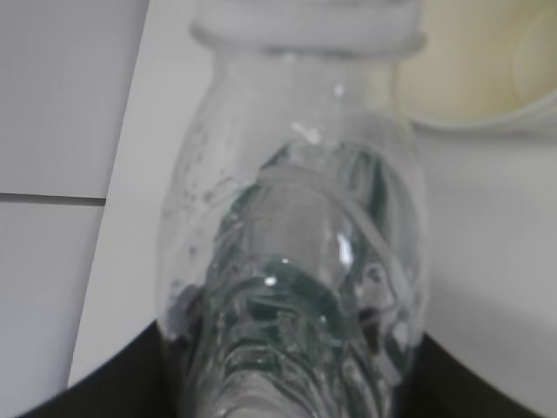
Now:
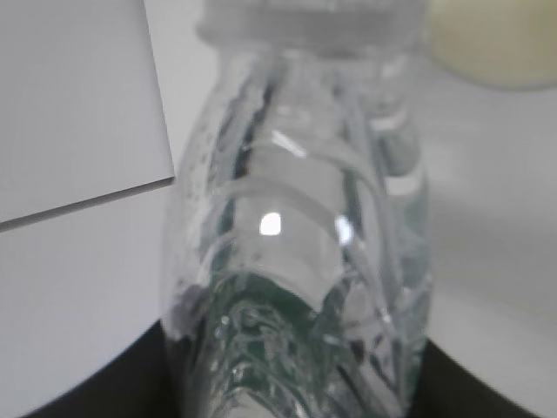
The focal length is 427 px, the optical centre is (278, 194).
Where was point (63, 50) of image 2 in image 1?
[39, 36]
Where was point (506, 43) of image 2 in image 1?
[451, 186]
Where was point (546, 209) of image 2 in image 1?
[448, 336]
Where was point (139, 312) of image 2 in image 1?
[2, 328]
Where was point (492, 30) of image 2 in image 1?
[442, 172]
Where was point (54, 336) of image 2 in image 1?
out of view
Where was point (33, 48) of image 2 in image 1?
[10, 23]
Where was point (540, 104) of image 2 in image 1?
[465, 245]
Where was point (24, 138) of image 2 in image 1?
out of view
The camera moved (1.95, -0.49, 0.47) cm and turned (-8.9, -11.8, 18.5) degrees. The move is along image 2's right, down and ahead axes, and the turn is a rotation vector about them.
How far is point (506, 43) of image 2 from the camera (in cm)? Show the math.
Match in image 1: (451, 186)
Lens distortion: small
Corrected for the turn = (451, 186) rotated by (8.9, 11.8, -18.5) degrees = (544, 37)
Shift in x = 544 - 506 = 38 px
Pixels from centre = 544 - 278 = 266 px
Depth = (focal length * move right - pixels from centre * move ahead) / shift = (427 * 1.95 - 266 * 0.47) / 38 = (832.65 - 125.02) / 38 = 707.63 / 38 = 18.6 cm
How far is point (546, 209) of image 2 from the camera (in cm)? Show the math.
Match in image 1: (448, 336)
Lens distortion: small
Corrected for the turn = (448, 336) rotated by (8.9, 11.8, -18.5) degrees = (583, 198)
Shift in x = 583 - 546 = 37 px
Pixels from centre = 583 - 278 = 305 px
Depth = (focal length * move right - pixels from centre * move ahead) / shift = (427 * 1.95 - 305 * 0.47) / 37 = (832.65 - 143.35) / 37 = 689.3 / 37 = 18.6 cm
